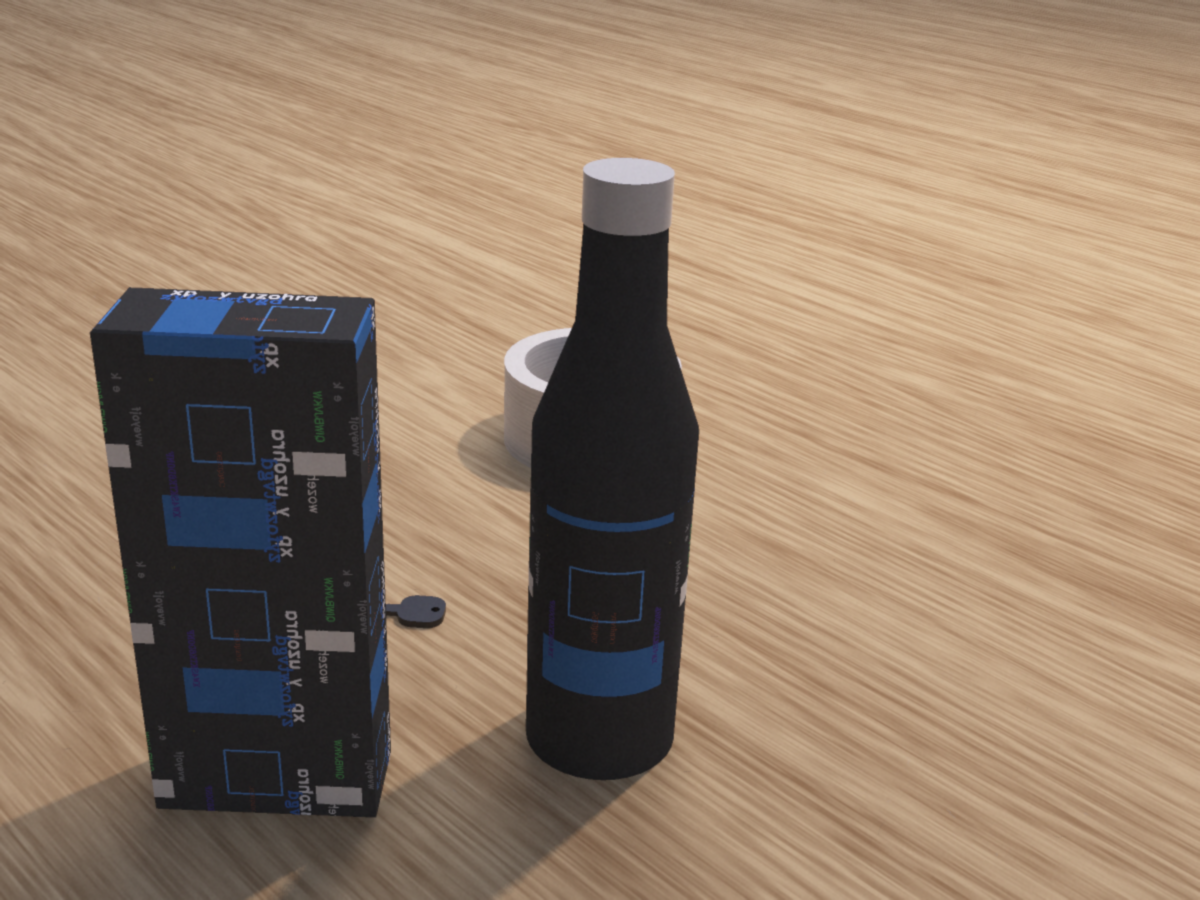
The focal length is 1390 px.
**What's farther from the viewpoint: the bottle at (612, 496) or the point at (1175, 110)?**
the point at (1175, 110)

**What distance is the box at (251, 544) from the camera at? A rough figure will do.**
46 cm

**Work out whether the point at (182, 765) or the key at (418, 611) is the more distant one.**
the key at (418, 611)

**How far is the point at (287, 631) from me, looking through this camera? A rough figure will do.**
47 cm

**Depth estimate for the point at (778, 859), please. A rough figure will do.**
50 cm

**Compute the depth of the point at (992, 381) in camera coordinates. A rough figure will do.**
88 cm

